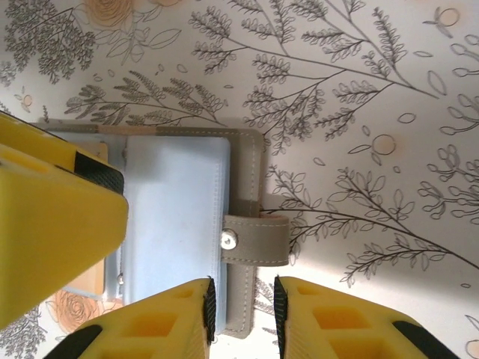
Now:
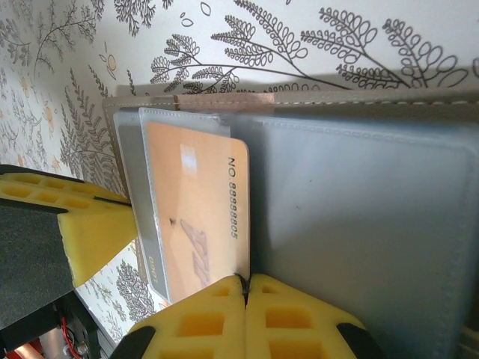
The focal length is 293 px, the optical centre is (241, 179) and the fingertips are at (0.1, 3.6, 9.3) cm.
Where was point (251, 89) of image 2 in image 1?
[137, 114]
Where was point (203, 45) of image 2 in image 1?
[108, 91]
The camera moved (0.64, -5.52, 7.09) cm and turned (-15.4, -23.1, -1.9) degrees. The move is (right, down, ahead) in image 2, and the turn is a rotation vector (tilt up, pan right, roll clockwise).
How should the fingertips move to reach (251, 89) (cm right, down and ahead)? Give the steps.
Match in image 1: (137, 114)
Lens distortion: small
Corrected for the turn = (137, 114) rotated by (15.4, 23.1, 1.9) degrees = (259, 28)
Parallax in y = 28 − 89 = -61 px
Pixels from centre = 28 − 179 = -151 px
Depth = (focal length × move down − pixels from centre × move ahead) / parallax = (293 × (-5.52) − (-151) × 7.09) / (-61) = (-1617.36 − (-1070.59)) / (-61) = -546.77 / (-61) = 9.0 cm
Right of the camera = (x − centre x) × depth / focal length = (251 − 241) × 9.0 / 293 = 0.3 cm
Down from the camera = (y − centre y) × depth / focal length = (89 − 179) × 9.0 / 293 = -2.8 cm
Offset = (right, down, depth) − fingertips = (0.3, -2.8, 9.0) − (0.1, 3.6, 9.3) = (0.2, -6.4, -0.3) cm
Between the fingers? no
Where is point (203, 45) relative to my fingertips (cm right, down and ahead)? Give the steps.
Match in image 1: (108, 91)
Lens distortion: small
Corrected for the turn = (108, 91) rotated by (15.4, 23.1, 1.9) degrees = (231, 5)
Parallax in y = 5 − 45 = -40 px
Pixels from centre = 5 − 179 = -174 px
Depth = (focal length × move down − pixels from centre × move ahead) / parallax = (293 × (-5.52) − (-174) × 7.09) / (-40) = (-1617.36 − (-1233.66)) / (-40) = -383.7 / (-40) = 9.6 cm
Right of the camera = (x − centre x) × depth / focal length = (203 − 241) × 9.6 / 293 = -1.2 cm
Down from the camera = (y − centre y) × depth / focal length = (45 − 179) × 9.6 / 293 = -4.4 cm
Offset = (right, down, depth) − fingertips = (-1.2, -4.4, 9.6) − (0.1, 3.6, 9.3) = (-1.3, -8.0, 0.3) cm
Between the fingers? no
